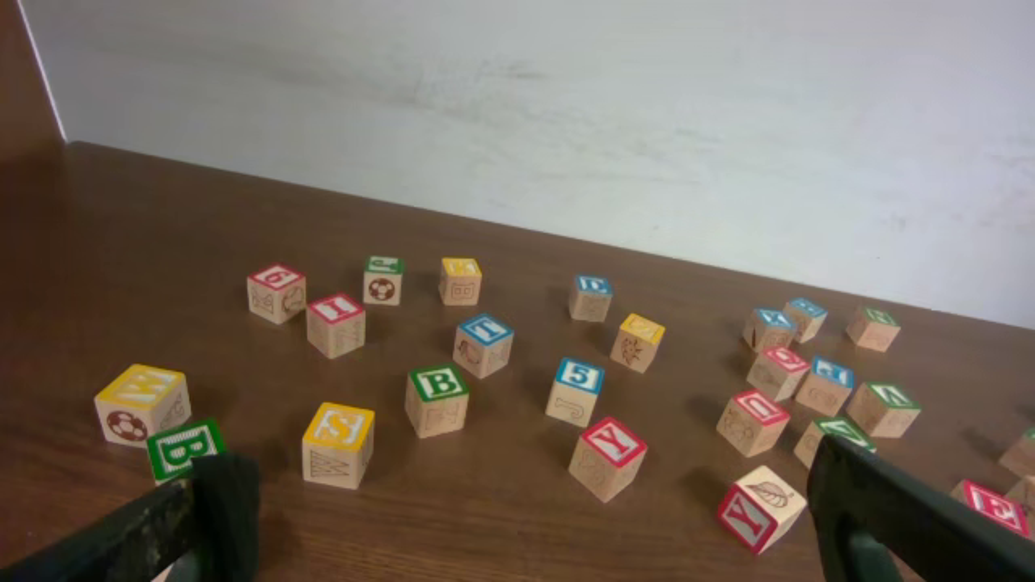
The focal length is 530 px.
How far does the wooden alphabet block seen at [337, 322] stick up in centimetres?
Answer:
3.2
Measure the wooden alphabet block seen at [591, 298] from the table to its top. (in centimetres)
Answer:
3.1
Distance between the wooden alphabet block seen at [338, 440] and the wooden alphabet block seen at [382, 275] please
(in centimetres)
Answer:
17.9
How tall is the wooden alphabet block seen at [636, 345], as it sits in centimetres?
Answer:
3.2
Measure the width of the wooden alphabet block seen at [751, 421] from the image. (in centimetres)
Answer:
3.9
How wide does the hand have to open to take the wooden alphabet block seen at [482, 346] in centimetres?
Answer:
4.1
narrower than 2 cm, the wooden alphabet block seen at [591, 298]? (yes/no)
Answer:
no
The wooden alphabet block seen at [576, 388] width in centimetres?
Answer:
2.9
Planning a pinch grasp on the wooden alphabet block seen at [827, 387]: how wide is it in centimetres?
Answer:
3.3
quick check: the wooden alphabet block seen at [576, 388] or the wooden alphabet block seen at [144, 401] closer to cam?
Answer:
wooden alphabet block seen at [144, 401]
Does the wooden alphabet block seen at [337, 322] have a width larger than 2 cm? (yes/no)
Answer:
yes
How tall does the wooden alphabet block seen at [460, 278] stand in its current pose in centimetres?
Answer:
3.1
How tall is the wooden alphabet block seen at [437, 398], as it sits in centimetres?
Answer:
3.1
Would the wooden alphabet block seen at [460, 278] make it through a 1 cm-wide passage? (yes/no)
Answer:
no
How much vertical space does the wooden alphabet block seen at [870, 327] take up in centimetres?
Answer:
3.0
